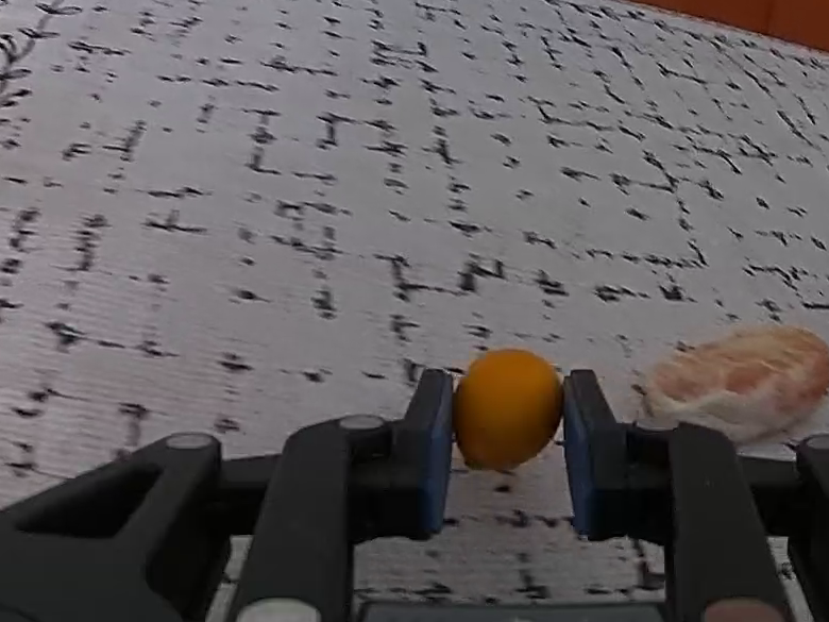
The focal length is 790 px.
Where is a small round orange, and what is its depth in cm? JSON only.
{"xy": [510, 391], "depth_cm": 13.3}
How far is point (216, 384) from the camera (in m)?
0.176
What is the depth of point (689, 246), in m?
0.284
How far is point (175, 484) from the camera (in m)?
0.081
